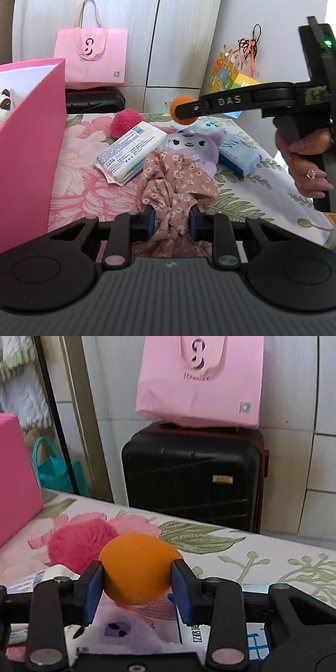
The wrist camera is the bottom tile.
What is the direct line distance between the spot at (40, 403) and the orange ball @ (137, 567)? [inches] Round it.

47 inches

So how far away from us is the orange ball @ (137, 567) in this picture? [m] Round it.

0.13 metres

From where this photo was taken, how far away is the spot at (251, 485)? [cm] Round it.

70 centimetres

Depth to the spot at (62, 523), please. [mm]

293 millimetres

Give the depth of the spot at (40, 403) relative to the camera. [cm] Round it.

112 centimetres

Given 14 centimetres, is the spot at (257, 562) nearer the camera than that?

no

